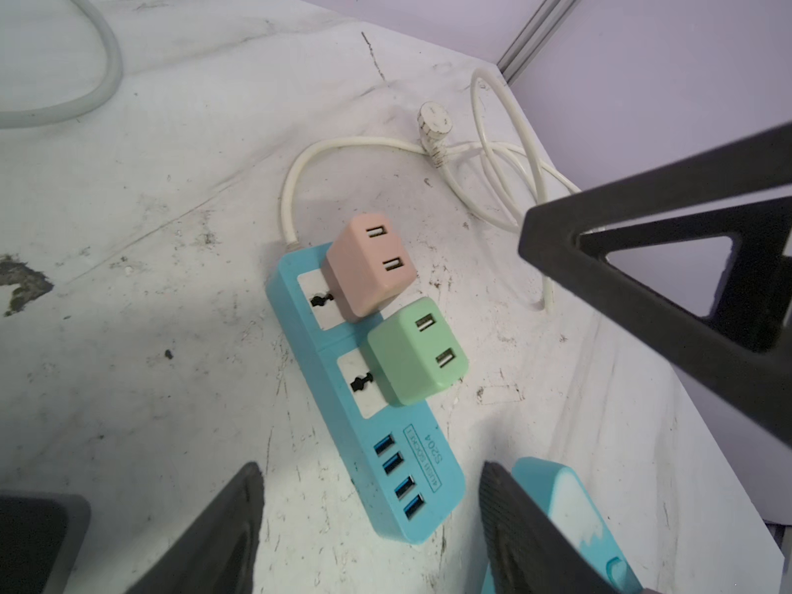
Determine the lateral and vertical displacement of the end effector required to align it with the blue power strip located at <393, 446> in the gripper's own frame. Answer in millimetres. right 10 mm, down 60 mm
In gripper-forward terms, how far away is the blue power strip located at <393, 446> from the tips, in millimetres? 63 mm
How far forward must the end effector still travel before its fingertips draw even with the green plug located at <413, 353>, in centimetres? 6.5 cm
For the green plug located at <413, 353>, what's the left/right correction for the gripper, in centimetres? right 1.8 cm
